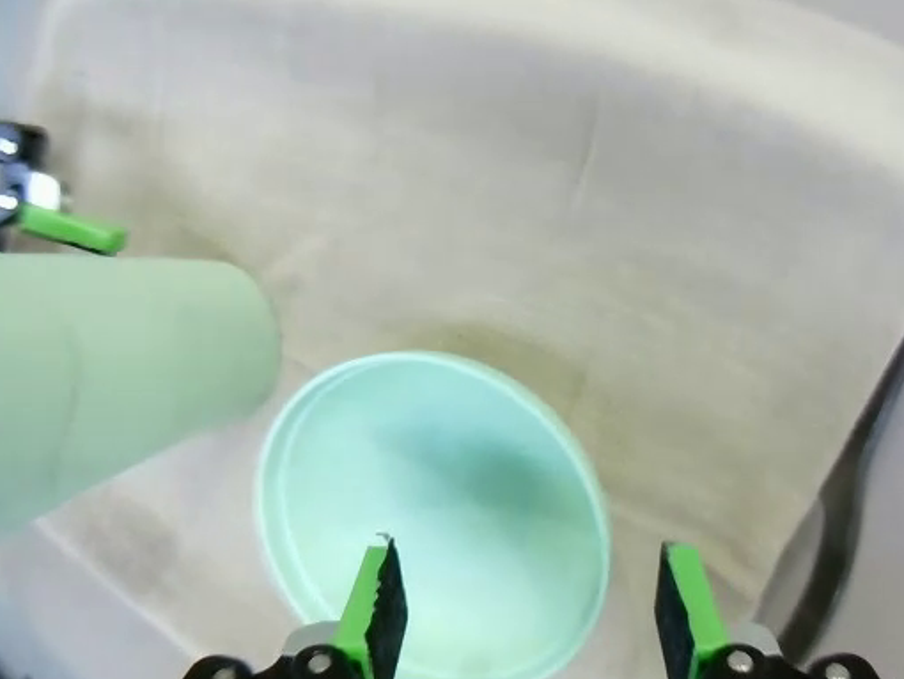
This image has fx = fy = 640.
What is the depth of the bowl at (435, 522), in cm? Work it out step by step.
Real span ≈ 11.6 cm
Opposite edges: (282, 409), (589, 632)
Span in the image = sqrt((589 - 282)^2 + (632 - 409)^2) = 379 px
Distance = focal length * real span / span in the image = 640 * 11.6 / 379 = 19.6 cm
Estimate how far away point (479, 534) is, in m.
0.213
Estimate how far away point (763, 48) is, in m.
0.180
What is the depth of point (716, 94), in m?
0.176
